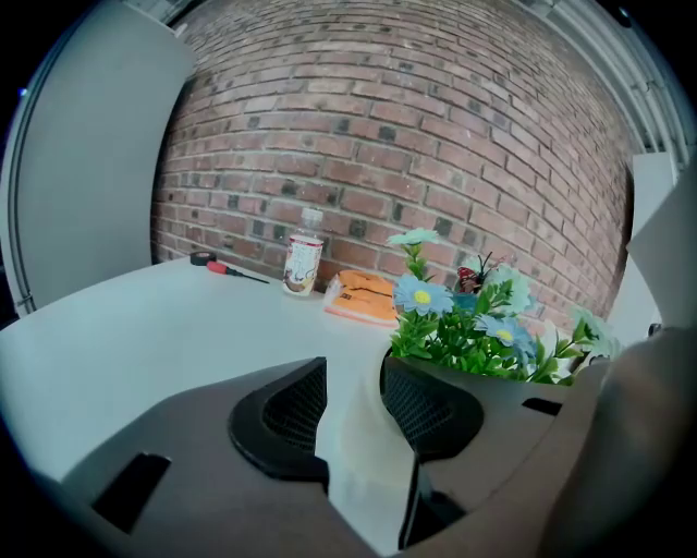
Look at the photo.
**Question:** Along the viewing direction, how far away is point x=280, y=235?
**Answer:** 389 millimeters.

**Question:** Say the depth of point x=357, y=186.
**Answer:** 340 millimeters.

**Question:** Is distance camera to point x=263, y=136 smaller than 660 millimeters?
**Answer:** Yes.

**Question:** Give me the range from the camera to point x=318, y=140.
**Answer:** 313 millimeters.

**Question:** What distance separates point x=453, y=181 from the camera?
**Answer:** 311 millimeters.

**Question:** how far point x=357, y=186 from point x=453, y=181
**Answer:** 223 millimeters.

